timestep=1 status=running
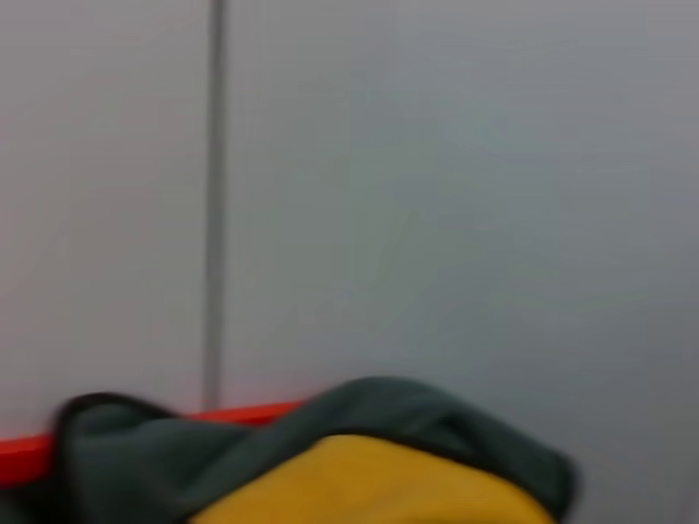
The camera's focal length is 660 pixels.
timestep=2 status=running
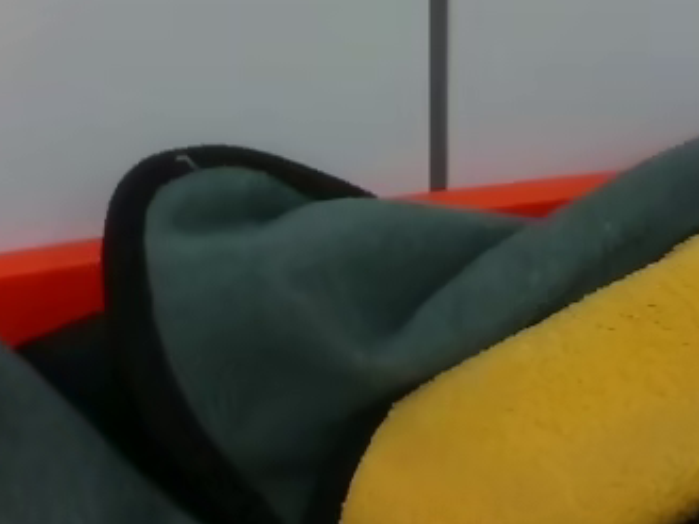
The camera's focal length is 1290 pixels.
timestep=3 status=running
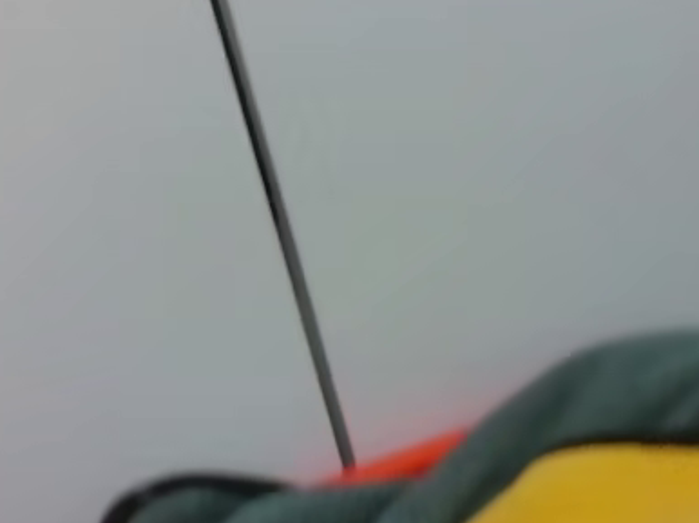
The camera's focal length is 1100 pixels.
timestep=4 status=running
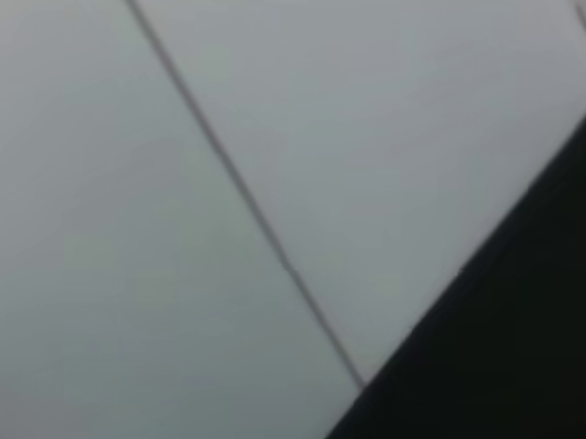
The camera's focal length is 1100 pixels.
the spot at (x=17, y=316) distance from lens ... 18.2 inches.
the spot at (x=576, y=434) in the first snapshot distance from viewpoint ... 18.7 inches.
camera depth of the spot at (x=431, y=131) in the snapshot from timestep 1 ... 13.1 inches.
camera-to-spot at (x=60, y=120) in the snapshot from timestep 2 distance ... 11.8 inches.
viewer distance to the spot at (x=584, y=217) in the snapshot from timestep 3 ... 13.4 inches.
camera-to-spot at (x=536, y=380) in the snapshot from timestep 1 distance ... 17.0 inches.
